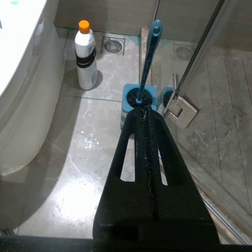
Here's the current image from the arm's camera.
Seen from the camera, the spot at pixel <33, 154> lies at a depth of 722 mm.
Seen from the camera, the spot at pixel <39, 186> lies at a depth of 707 mm.
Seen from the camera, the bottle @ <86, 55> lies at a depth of 712 mm.
